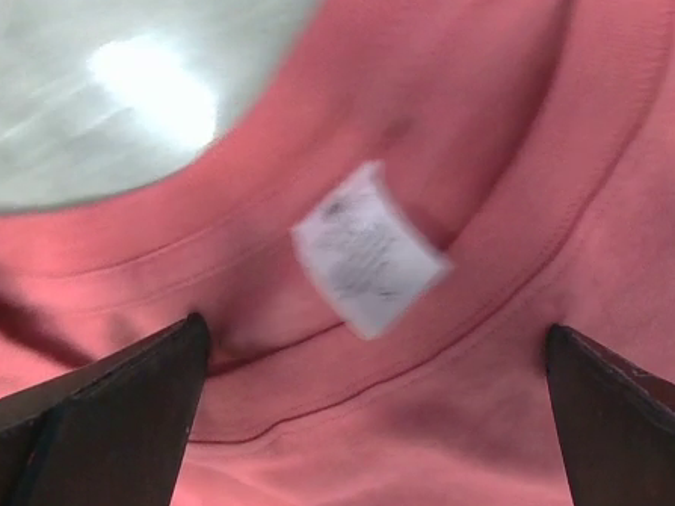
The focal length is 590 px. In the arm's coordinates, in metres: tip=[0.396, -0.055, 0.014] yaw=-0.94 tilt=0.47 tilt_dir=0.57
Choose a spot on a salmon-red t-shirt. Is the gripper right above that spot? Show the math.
Salmon-red t-shirt: at (613, 98)
Spot straight below the gripper: (374, 335)
Gap right in the image ≈ 0.052 m
Gap up in the image ≈ 0.058 m
Image right, in the arm's axes = (cos(yaw), sin(yaw)) = (cos(-0.94), sin(-0.94)) = (0.590, -0.808)
Image up, in the arm's axes = (-sin(yaw), cos(yaw)) = (0.808, 0.590)
Move = gap right · image right + gap up · image up = 0.052 · (0.590, -0.808) + 0.058 · (0.808, 0.590) = (0.078, -0.008) m
New position = tip + move = (0.396, -0.055) + (0.078, -0.008) = (0.474, -0.063) m
Length of the move = √(0.078² + (-0.008)²) = 0.078 m
Lined up (within 0.02 m)? 0.078 ≥ 0.02, so no
